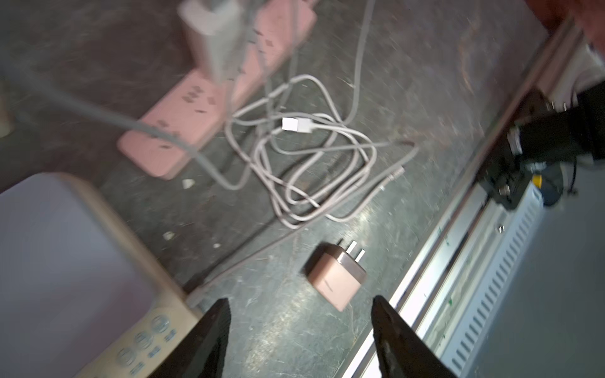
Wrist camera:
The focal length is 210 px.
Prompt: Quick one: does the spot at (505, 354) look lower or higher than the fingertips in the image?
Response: lower

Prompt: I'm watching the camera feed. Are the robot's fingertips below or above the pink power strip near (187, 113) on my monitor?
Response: below

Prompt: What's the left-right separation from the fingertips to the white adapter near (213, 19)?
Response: left: 5.9 centimetres

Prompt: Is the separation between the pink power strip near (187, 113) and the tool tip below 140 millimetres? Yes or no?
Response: no

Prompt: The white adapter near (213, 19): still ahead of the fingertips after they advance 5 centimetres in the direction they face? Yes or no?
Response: yes

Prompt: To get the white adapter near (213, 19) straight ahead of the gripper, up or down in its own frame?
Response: up

